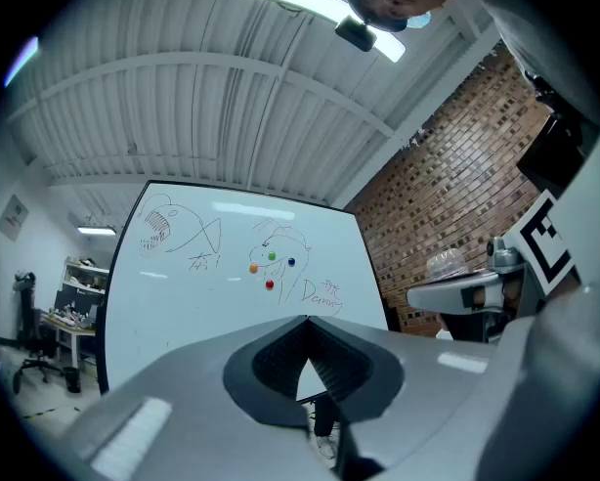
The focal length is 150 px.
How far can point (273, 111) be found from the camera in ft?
4.01

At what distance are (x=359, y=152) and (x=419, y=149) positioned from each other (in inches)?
32.48

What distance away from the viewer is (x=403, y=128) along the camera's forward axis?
116.5 centimetres

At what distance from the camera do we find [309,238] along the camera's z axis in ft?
2.31

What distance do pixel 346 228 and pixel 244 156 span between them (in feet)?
5.16

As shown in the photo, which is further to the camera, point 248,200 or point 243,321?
point 248,200

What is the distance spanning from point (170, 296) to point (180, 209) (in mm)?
348

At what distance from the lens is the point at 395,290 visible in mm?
1250

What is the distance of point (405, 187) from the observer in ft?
3.98

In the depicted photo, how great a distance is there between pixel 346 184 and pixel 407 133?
1.06m

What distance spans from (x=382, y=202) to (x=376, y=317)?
1265mm

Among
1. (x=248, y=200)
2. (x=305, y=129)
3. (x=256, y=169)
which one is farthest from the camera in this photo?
(x=256, y=169)

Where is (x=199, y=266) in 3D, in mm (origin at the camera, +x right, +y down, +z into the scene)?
(-347, 89, 453)

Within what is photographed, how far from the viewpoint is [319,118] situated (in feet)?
4.37

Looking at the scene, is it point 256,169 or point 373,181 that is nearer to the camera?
point 373,181

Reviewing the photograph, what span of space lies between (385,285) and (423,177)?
1.12m

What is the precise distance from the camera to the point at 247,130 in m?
1.35

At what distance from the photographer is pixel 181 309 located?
366 mm

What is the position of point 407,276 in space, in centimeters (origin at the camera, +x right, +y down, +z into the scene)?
(98.5, 32.8, 115.8)

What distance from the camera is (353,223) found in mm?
902

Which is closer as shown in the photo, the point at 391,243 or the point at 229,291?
the point at 229,291

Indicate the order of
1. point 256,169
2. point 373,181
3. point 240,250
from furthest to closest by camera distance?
point 256,169 > point 373,181 > point 240,250

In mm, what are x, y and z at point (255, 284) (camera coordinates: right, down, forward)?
(-159, 159, 503)
